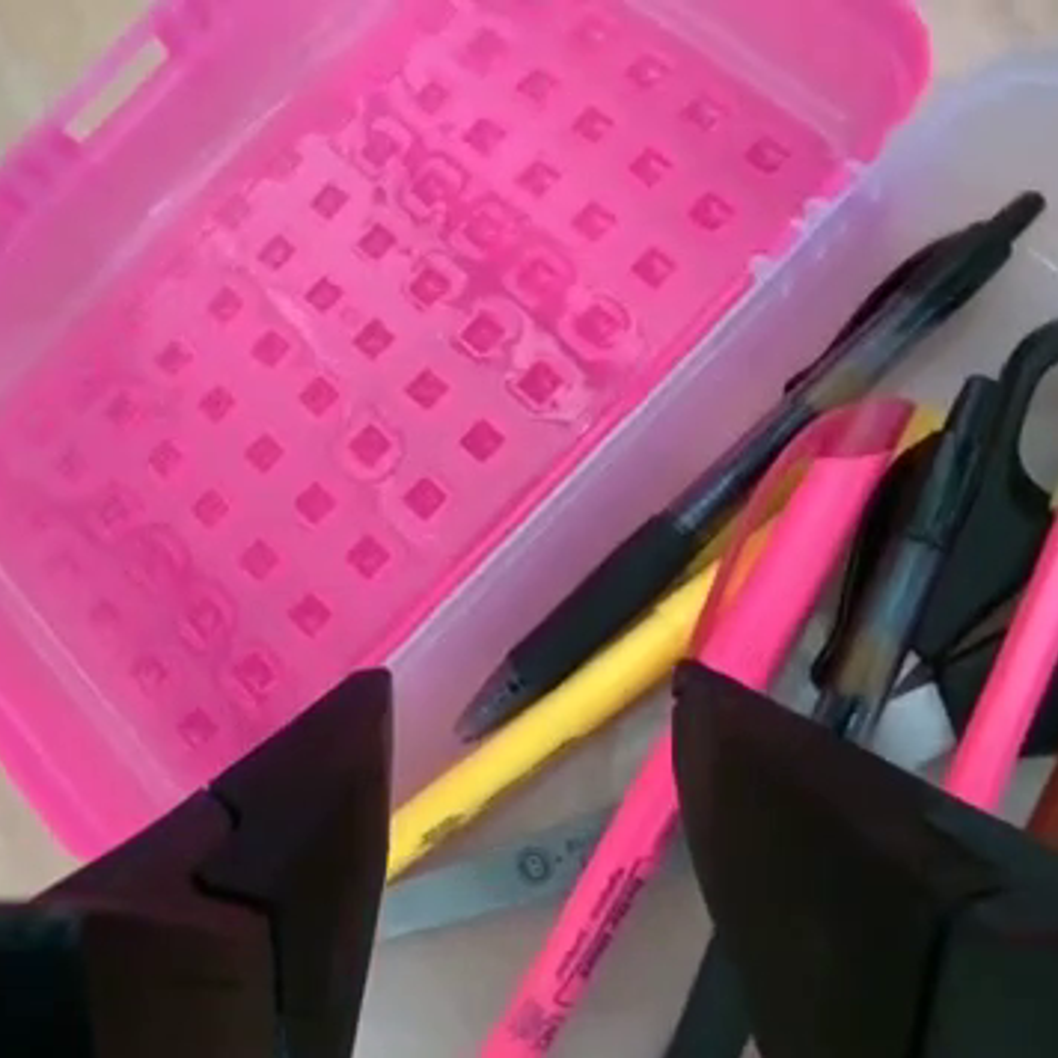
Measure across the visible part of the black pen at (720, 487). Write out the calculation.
Actual size ~ 14.1 cm
Edge pixels: (461, 735), (1029, 193)
Apparent size = sqrt((1029 - 461)**2 + (735 - 193)**2) = 785 px
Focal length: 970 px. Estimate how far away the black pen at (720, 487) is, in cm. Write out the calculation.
Distance = focal length * actual size / apparent size = 970 * 14.1 / 785 = 17.4 cm
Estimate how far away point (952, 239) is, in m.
0.17
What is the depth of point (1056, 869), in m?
0.06
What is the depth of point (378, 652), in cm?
18.6
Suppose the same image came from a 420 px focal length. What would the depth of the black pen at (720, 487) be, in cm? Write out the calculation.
Distance = focal length * actual size / apparent size = 420 * 14.1 / 785 = 7.5 cm
